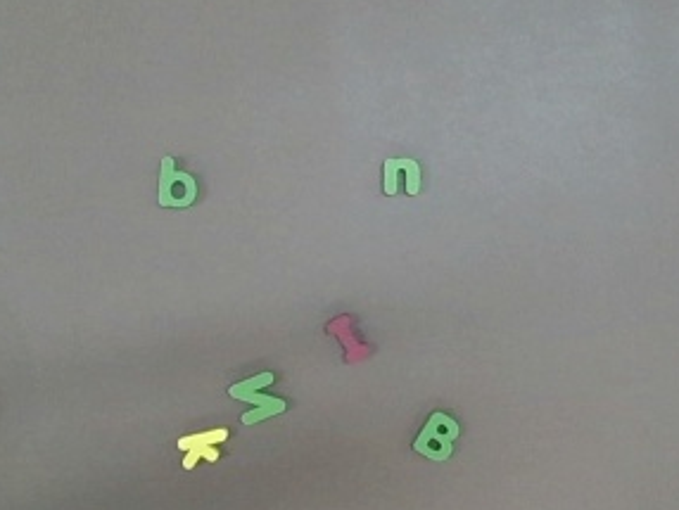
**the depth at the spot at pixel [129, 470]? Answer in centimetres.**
63.8 centimetres or so.

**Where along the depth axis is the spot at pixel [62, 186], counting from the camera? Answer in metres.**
Looks like 0.628 metres.

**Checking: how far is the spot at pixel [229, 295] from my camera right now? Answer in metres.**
Looks like 0.625 metres.

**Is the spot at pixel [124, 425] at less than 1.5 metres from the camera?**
Yes.

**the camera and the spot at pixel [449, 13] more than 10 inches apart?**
Yes.

